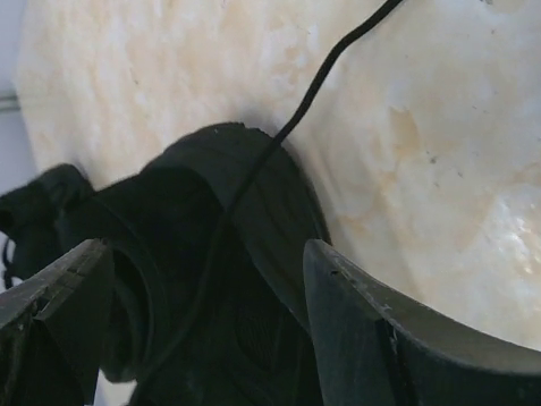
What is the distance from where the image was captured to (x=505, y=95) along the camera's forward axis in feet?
0.559

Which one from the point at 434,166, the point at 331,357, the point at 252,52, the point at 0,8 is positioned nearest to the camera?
the point at 331,357

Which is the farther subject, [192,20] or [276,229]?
[192,20]

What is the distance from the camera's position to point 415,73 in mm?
194

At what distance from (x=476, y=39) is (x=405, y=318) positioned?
0.399 ft

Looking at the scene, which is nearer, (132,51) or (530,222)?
(530,222)

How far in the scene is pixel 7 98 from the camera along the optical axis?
82.6 centimetres

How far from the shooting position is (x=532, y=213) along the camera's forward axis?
173 millimetres

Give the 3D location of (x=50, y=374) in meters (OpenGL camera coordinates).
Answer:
(-0.042, -0.033, -0.092)

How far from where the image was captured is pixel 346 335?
0.104 metres

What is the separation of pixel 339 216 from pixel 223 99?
0.360 feet

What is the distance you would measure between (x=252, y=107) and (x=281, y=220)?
84 mm

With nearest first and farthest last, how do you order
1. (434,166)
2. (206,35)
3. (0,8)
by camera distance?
(434,166) → (206,35) → (0,8)

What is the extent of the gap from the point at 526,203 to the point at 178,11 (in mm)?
246

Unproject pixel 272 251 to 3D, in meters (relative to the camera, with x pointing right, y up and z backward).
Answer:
(0.000, -0.021, -0.219)

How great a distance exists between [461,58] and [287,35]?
0.308ft

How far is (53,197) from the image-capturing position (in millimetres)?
516

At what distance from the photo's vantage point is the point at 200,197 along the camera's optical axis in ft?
0.731

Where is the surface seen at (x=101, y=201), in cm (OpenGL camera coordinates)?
(-8.1, 0.1, -22.6)

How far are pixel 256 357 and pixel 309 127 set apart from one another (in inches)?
4.45

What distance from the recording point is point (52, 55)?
58.0cm

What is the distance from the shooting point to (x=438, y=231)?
0.203 metres
